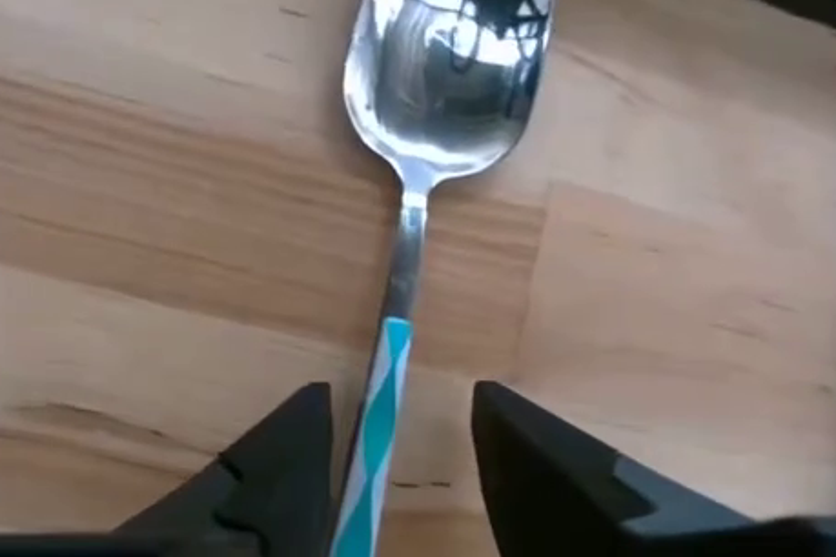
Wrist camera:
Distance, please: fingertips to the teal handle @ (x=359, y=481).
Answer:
1.6 cm
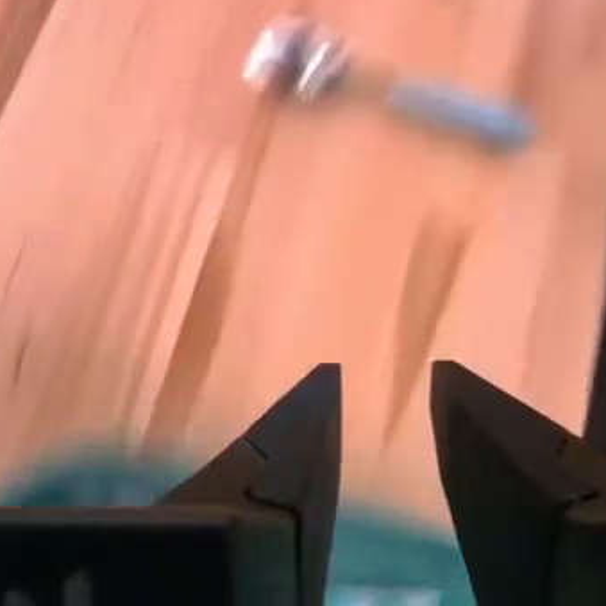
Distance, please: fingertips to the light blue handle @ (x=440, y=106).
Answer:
22.7 cm
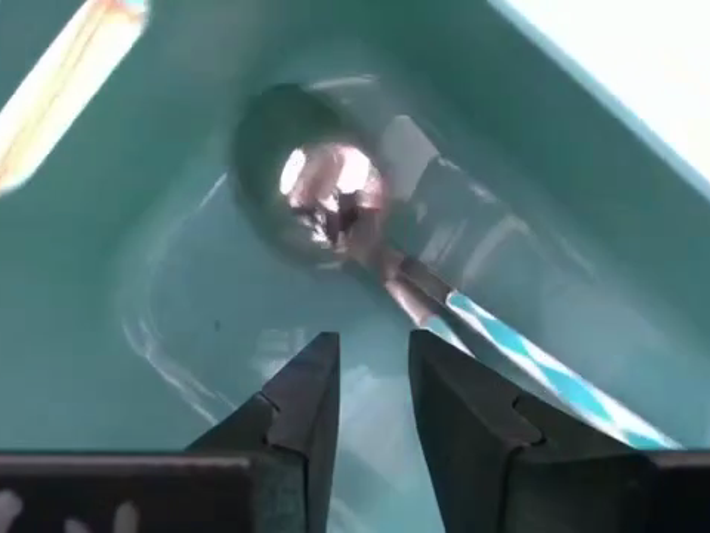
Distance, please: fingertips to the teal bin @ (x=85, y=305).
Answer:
9.9 cm
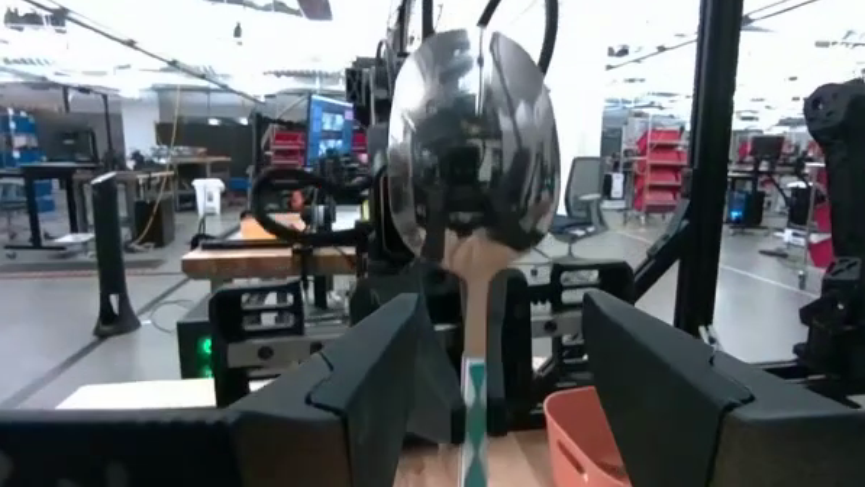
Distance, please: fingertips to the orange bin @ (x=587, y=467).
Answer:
31.2 cm
